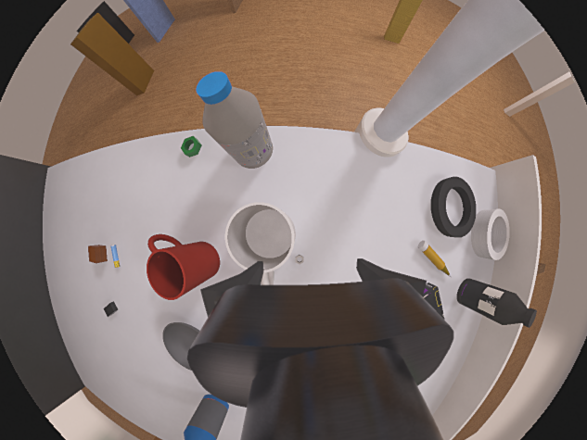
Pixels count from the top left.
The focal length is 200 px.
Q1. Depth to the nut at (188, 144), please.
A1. 30.3 centimeters

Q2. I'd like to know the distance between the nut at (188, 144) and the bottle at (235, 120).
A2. 19.2 centimeters

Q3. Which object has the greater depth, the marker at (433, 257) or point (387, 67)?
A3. Point (387, 67)

